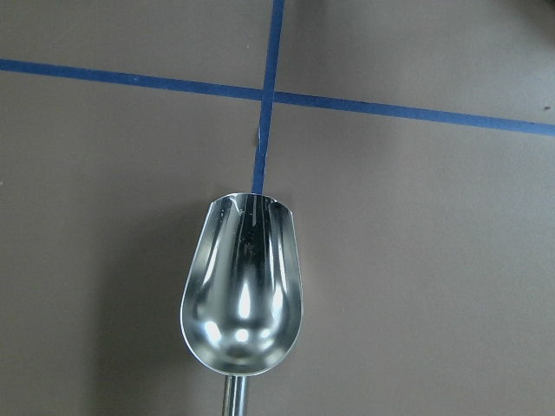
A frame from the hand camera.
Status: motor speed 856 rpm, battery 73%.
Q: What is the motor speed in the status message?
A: 856 rpm
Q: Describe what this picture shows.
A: A shiny metal scoop lies on a plain grey-brown surface crossed by blue lines.
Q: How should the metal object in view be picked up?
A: By its handle
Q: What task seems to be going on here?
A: No clear task can be seen; a scoop is just lying on the surface.
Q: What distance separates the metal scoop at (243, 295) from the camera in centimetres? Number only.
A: 33.0
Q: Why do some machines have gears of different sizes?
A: Gears of different sizes change the speed and turning force passed between parts.
